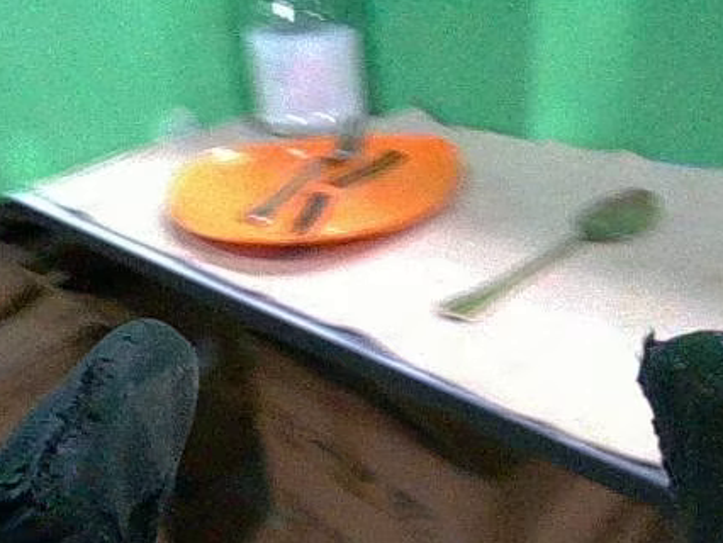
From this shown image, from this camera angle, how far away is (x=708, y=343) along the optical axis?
3.38 inches

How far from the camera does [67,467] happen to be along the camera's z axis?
65 millimetres

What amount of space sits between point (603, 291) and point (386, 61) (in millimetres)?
387

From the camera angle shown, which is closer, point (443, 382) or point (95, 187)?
point (443, 382)

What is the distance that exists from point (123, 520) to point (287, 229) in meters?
0.391

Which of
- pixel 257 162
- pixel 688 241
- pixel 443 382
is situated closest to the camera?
pixel 443 382

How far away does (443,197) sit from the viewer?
0.474 meters

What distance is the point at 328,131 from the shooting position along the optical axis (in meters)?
0.658

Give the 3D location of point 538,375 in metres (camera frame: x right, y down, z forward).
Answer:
(0.082, 0.048, 0.315)

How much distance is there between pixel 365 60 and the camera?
2.228 feet

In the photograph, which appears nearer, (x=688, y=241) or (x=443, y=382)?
(x=443, y=382)

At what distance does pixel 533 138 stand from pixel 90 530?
57.3 centimetres

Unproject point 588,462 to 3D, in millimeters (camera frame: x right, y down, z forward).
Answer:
(93, 79, 277)

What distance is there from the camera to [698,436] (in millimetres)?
82

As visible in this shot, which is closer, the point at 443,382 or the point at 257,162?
the point at 443,382

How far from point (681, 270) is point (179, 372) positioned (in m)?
0.356

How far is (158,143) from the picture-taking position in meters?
0.665

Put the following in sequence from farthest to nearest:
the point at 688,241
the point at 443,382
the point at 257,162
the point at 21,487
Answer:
1. the point at 257,162
2. the point at 688,241
3. the point at 443,382
4. the point at 21,487

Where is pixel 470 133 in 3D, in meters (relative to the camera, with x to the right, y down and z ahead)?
(0.098, -0.124, 0.622)

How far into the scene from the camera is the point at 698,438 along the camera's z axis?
0.082 metres

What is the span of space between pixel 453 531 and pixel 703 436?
0.509 meters

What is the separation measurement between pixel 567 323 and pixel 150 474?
0.980 ft

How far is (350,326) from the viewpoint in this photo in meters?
0.366
